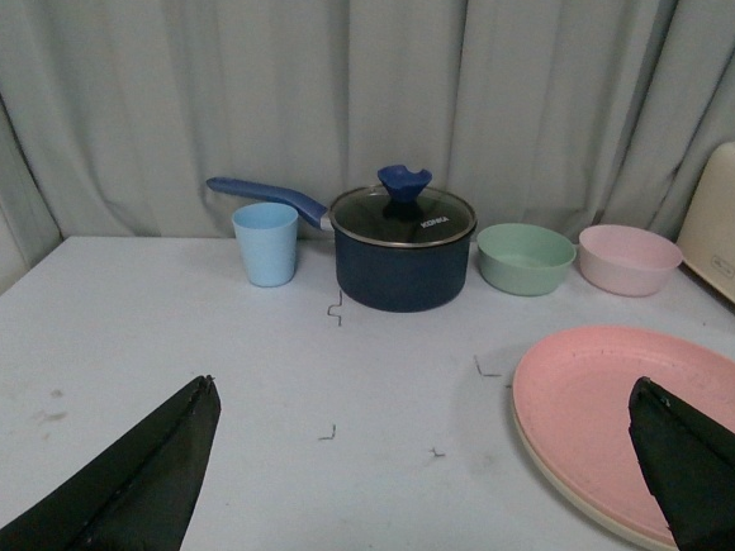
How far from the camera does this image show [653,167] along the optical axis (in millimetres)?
635

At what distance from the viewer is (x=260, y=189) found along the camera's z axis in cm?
63.1

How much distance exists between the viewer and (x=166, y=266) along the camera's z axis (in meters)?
0.649

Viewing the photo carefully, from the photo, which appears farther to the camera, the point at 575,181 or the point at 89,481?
the point at 575,181

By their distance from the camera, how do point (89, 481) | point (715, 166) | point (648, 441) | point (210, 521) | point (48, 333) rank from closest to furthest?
1. point (89, 481)
2. point (648, 441)
3. point (210, 521)
4. point (48, 333)
5. point (715, 166)

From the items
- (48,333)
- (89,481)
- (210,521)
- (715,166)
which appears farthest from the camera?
(715,166)

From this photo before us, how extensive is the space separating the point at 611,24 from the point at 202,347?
0.558 meters

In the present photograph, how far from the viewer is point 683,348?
0.470 meters

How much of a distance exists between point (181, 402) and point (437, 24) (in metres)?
0.549

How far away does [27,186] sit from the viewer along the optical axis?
637 millimetres

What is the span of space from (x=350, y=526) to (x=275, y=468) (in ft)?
0.251

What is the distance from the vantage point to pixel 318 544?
0.340 meters

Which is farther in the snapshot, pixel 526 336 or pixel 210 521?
pixel 526 336

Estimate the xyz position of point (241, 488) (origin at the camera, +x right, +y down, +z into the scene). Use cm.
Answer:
(-9.4, 15.8, 37.5)

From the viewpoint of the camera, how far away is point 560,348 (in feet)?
1.551

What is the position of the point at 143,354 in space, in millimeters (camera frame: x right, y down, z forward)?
(-226, 79, 508)

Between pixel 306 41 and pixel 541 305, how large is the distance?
0.400 m

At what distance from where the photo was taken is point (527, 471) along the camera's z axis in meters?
0.389

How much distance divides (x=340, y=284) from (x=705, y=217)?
1.492 feet

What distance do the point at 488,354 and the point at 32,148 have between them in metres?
0.599

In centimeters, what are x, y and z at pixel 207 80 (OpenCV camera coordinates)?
(-18.5, -22.6, 58.1)

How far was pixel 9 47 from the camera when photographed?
0.548 metres

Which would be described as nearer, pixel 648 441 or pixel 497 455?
pixel 648 441
